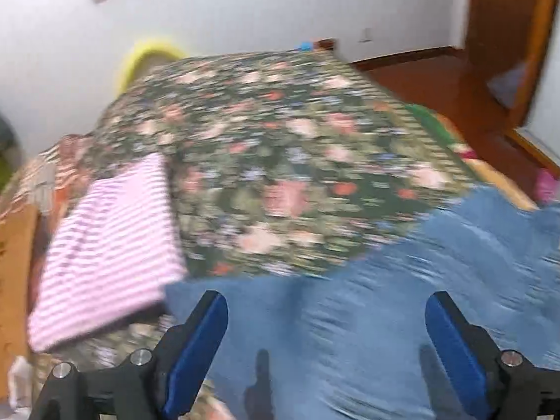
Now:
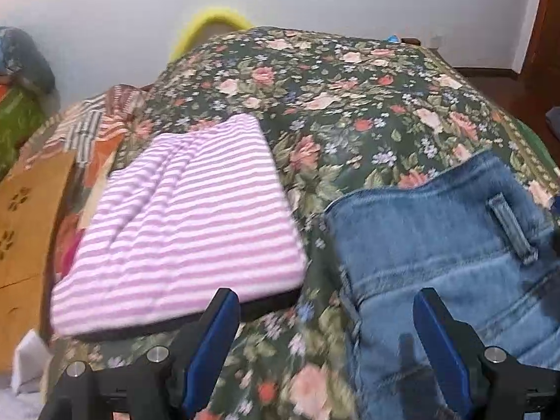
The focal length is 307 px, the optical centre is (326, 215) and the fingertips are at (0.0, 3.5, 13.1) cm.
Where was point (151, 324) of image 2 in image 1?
[89, 333]
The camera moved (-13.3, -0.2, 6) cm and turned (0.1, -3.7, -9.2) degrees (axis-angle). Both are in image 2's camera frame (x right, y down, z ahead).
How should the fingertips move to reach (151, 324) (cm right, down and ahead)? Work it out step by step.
Match in image 1: (89, 333)
Lens distortion: too large to triangulate
Depth ≈ 22.9 cm
Right of the camera ≈ -15.6 cm
Down from the camera ≈ 9.7 cm
From the fingertips = (right, down, depth) − fingertips = (-15.6, 9.7, 22.9) − (0.0, 3.5, 13.1) = (-15.6, 6.2, 9.8) cm
If I closed now, would that point be between the fingertips? no
